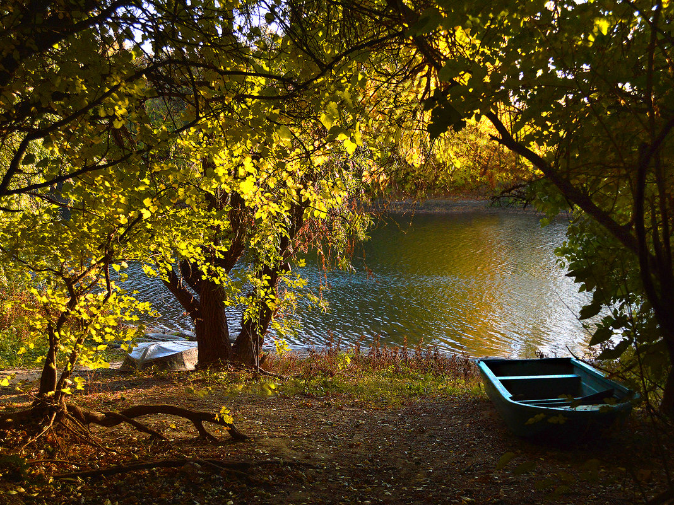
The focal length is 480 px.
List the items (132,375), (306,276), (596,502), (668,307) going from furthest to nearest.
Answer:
(306,276), (132,375), (596,502), (668,307)

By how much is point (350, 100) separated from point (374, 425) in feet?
15.0

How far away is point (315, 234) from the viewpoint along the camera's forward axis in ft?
27.7

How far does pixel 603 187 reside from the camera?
1.92 metres

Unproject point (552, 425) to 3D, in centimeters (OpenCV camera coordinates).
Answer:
(216, 174, 479)

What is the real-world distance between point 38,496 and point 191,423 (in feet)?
7.65

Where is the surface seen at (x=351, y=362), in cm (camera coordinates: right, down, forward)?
(32, 248, 1088)

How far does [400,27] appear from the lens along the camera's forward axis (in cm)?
308

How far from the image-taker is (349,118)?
372 cm

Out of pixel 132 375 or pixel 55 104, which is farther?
pixel 132 375

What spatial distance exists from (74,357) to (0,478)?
3.96 feet

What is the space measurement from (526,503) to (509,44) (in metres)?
3.25

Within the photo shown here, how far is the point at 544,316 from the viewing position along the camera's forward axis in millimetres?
15813

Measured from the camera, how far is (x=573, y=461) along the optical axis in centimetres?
452

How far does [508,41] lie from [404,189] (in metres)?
5.52

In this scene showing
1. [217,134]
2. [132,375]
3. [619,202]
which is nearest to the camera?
[619,202]

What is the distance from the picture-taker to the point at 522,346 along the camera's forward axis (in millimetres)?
13381

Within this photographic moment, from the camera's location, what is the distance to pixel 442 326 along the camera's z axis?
600 inches

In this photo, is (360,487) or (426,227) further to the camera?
(426,227)

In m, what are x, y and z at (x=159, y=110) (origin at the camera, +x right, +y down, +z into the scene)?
(-2.71, -2.18, 7.41)

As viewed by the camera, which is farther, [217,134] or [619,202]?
[217,134]

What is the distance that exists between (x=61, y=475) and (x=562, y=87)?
3.95 metres

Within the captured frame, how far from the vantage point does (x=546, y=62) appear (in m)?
1.76
